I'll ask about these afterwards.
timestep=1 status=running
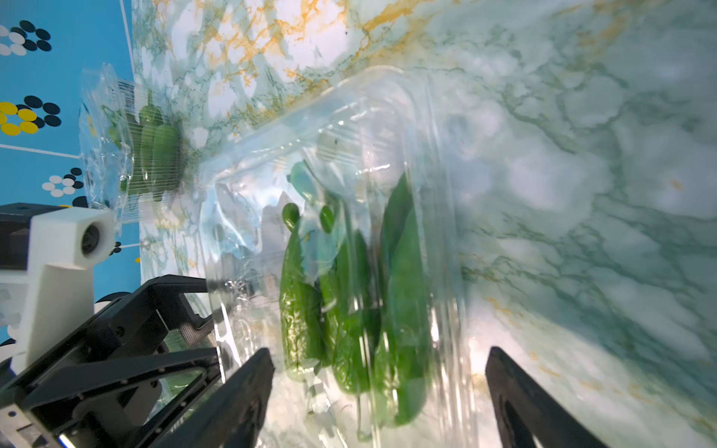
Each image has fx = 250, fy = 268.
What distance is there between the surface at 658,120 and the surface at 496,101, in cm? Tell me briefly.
Close to 5.1 centimeters.
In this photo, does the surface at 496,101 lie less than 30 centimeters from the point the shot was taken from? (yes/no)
yes
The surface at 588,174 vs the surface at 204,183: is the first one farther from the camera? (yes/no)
no
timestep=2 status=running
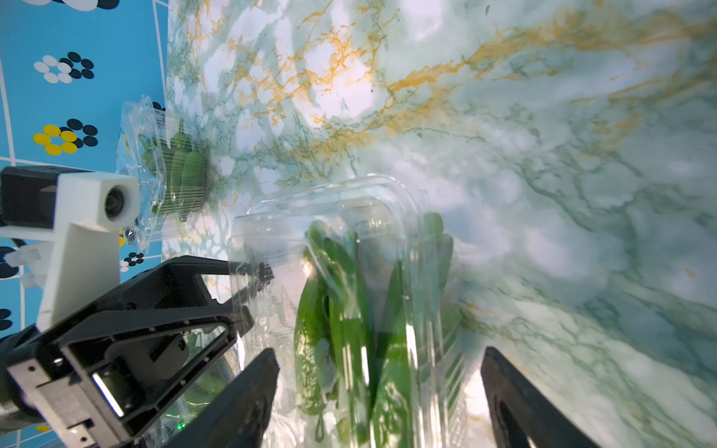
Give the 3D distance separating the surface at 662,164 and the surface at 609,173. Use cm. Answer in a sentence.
I'd say 1.4 centimeters.
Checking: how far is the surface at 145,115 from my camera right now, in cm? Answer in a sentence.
It's about 32.2 centimeters away.
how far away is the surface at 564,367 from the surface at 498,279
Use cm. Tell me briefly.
Approximately 4.1 centimeters.
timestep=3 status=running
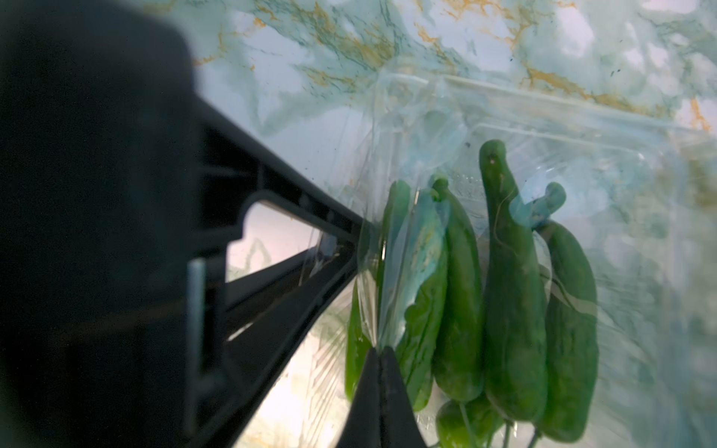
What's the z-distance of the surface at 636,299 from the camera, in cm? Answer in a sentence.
The camera is 16.8 centimeters from the surface at 636,299.
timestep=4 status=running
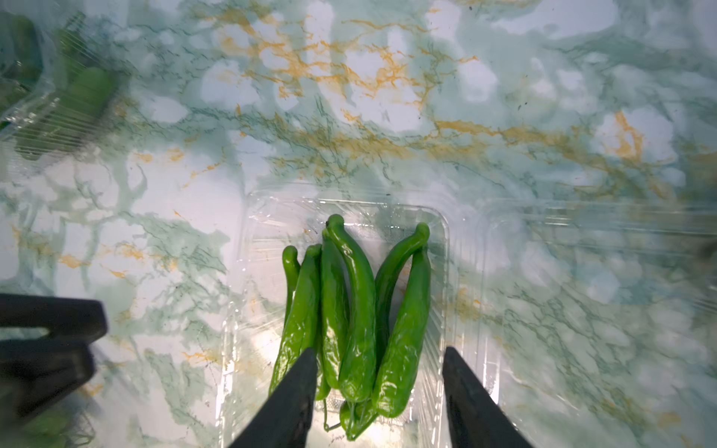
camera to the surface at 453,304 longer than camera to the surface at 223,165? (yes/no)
no
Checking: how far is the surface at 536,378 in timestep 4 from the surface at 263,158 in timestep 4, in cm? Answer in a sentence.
I'd say 26.0 centimeters.
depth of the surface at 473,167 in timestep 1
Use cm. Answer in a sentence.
The camera is 11.5 centimeters from the surface at 473,167 in timestep 1.
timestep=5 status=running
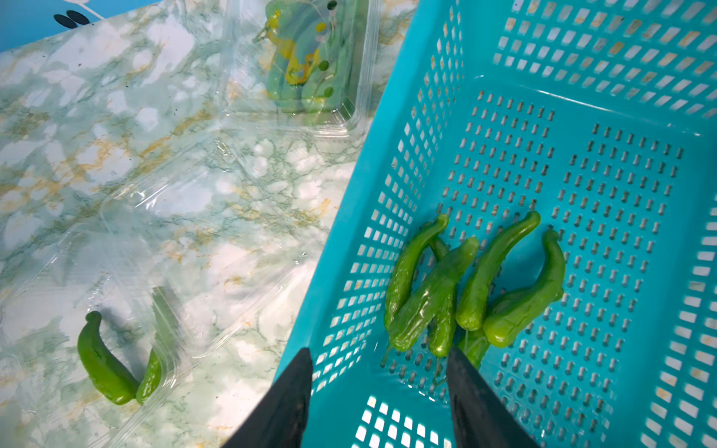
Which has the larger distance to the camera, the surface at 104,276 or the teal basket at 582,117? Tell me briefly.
Probably the surface at 104,276.
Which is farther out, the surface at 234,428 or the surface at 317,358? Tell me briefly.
Looks like the surface at 234,428.
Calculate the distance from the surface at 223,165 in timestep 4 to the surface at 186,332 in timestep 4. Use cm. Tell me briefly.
Approximately 13.7 centimeters.
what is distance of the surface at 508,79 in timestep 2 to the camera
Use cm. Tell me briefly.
11.6 centimeters.
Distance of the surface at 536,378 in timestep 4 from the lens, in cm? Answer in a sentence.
It's 17.4 centimeters away.
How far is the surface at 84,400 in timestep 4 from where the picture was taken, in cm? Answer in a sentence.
I'd say 22.1 centimeters.
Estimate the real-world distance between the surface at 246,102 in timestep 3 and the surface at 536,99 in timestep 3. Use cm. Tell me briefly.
Around 18.1 centimeters.
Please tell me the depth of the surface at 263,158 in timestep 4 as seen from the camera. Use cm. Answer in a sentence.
It's roughly 21.5 centimeters from the lens.
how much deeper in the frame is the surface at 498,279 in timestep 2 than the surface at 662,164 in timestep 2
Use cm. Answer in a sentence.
It's 3.3 centimeters farther away.
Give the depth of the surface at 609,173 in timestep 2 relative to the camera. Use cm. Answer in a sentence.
I'd estimate 9.7 centimeters.
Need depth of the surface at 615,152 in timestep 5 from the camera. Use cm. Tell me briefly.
Looks like 20.9 centimeters.
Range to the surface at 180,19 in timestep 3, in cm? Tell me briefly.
Depth: 13.9 centimeters.
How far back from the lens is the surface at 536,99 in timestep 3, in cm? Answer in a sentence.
It's roughly 16.6 centimeters from the lens.
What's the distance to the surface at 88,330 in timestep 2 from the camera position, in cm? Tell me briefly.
Around 12.8 centimeters.
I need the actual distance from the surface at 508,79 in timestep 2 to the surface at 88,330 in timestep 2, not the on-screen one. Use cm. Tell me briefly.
About 23.7 centimeters.
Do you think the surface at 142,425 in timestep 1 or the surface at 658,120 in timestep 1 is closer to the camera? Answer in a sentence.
The closer one is the surface at 658,120 in timestep 1.
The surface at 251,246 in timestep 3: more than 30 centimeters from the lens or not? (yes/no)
no
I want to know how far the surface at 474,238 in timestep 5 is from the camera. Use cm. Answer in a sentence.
The depth is 21.5 centimeters.
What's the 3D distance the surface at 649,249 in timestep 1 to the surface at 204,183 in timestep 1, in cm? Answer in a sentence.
It comes to 34.1 centimeters.
